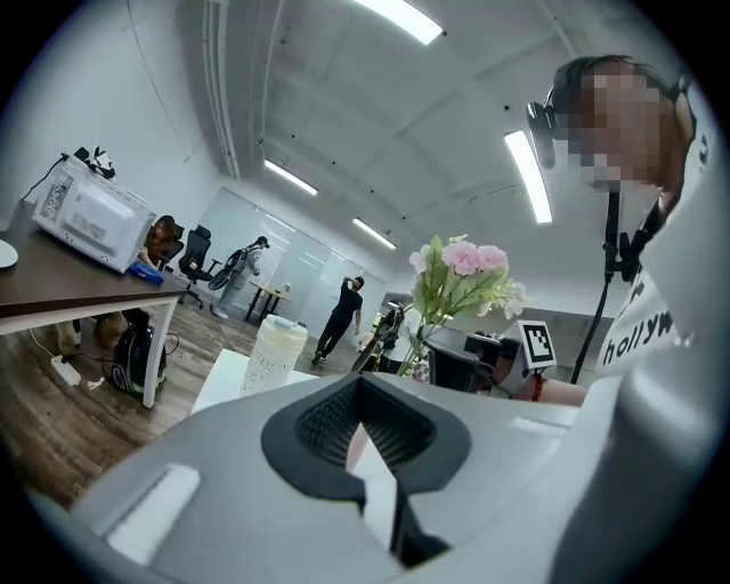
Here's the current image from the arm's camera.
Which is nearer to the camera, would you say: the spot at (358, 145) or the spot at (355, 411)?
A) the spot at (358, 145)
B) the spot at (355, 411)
B

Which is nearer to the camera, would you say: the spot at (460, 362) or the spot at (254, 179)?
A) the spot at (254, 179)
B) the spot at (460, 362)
B

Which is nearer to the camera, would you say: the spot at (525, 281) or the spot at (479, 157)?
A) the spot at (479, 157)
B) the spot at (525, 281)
A

